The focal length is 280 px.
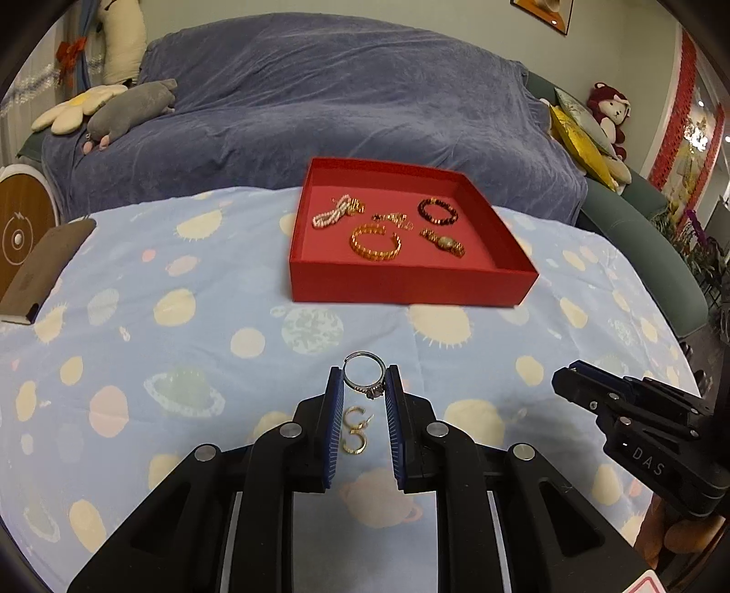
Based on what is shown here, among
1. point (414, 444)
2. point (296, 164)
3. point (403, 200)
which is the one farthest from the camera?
point (296, 164)

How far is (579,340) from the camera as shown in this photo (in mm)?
268

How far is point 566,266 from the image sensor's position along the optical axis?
0.373 meters

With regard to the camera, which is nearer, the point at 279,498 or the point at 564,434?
the point at 279,498

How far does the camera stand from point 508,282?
0.251 metres

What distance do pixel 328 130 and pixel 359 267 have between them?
2.209 ft

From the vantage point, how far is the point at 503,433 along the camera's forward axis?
19.0cm

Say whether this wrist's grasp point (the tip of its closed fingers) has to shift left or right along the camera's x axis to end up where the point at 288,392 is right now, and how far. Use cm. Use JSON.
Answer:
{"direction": "left", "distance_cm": 5.6}

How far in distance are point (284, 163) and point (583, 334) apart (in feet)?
2.614

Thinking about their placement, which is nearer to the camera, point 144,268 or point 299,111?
point 144,268

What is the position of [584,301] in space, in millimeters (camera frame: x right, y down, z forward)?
(317, -7, 322)

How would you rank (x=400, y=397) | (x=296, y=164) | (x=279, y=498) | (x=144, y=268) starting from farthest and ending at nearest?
(x=296, y=164) → (x=144, y=268) → (x=400, y=397) → (x=279, y=498)

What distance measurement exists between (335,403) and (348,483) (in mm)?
103

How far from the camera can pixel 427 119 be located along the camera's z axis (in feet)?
2.854

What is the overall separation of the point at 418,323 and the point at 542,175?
100.4 centimetres

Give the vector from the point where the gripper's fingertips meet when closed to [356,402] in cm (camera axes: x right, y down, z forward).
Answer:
(-0.7, 3.4, 6.5)

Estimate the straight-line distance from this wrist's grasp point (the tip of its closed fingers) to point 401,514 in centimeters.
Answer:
10.1

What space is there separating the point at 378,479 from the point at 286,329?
0.138m

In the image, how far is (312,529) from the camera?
0.429 ft

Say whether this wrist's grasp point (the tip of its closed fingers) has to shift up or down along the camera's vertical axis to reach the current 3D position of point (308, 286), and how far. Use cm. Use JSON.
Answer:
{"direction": "up", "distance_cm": 5.2}

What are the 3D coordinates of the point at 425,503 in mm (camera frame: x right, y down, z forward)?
(39, 129, 150)

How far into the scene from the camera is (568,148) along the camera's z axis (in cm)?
97.8

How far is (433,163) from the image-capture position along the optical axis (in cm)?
77.7

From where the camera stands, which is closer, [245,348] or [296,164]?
[245,348]

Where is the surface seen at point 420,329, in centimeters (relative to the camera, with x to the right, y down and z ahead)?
(4.8, 2.0, 24.9)

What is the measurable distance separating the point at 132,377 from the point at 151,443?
2.43 inches

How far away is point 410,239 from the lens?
0.337 m
